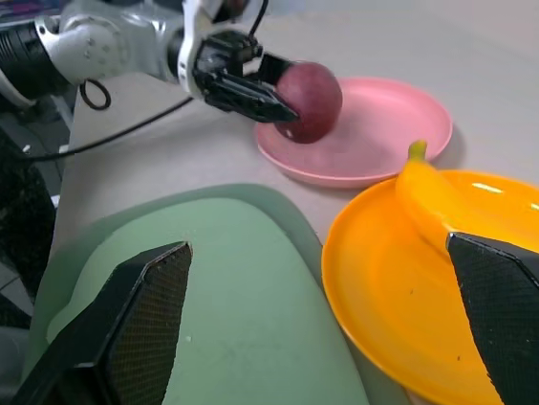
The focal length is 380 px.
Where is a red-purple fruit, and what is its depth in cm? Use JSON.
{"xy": [309, 86], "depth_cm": 31.1}
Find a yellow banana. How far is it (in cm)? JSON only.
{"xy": [434, 205], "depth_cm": 26.7}
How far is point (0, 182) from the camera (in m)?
0.630
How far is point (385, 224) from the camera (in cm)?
29.7
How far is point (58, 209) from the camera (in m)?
0.361
